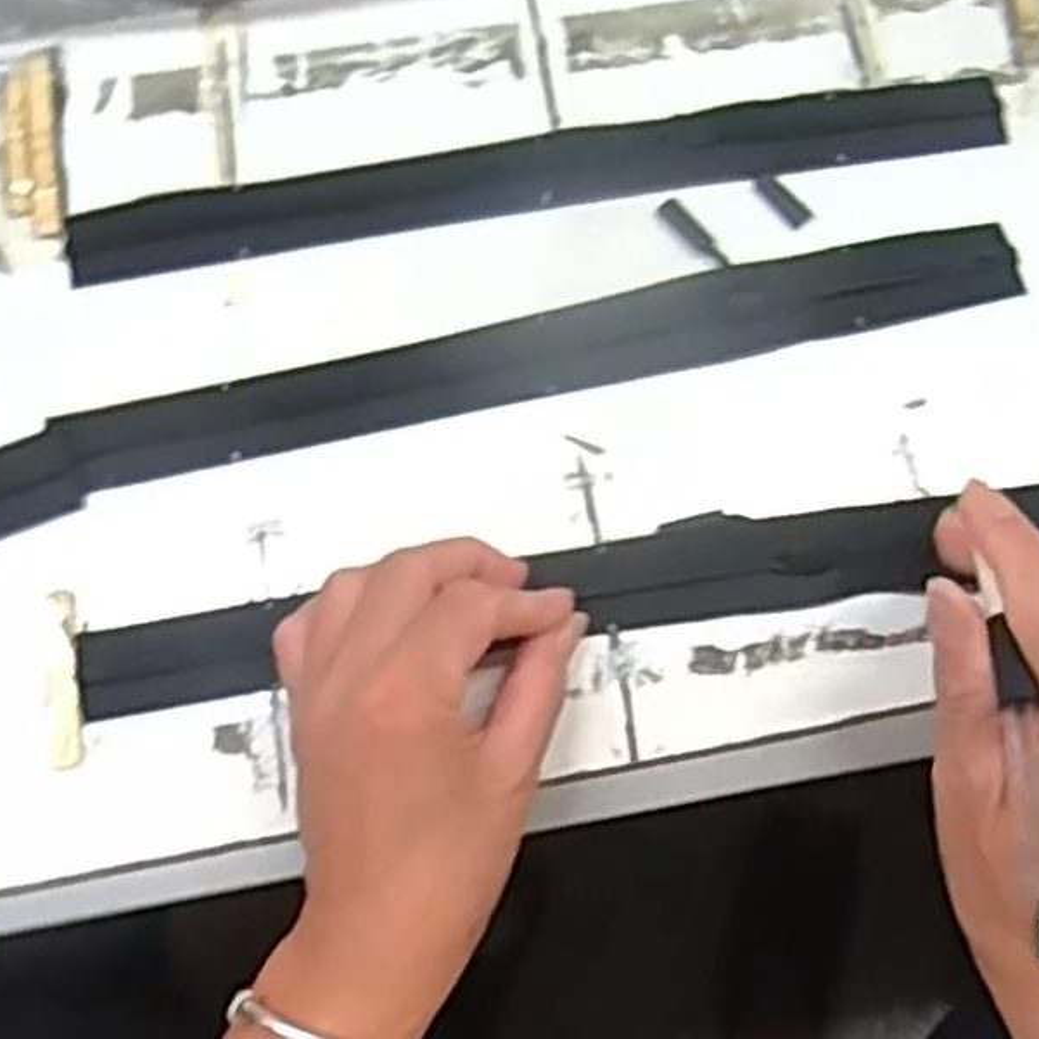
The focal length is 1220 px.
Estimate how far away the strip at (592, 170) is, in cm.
46.3
